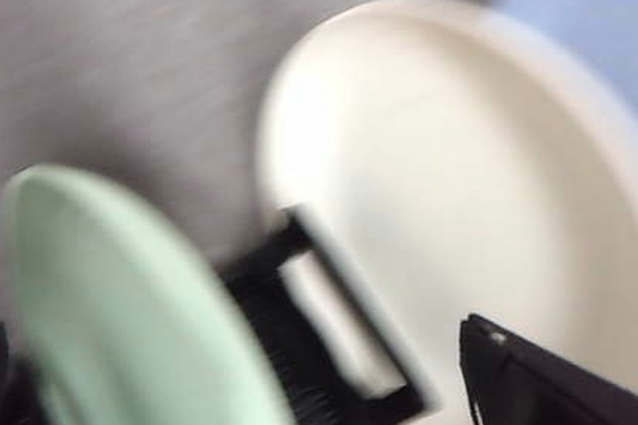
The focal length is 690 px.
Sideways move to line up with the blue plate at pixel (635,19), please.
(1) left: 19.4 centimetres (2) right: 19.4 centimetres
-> (2)
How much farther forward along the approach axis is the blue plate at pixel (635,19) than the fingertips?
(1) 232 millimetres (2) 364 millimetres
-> (1)
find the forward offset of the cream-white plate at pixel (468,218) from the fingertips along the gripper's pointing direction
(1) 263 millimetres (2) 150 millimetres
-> (2)
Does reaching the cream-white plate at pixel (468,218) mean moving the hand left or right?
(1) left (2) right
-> (2)
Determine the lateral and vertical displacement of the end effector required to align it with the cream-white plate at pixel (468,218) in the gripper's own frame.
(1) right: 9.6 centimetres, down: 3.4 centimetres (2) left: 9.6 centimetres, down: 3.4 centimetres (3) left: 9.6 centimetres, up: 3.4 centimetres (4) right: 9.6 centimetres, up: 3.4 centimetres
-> (1)
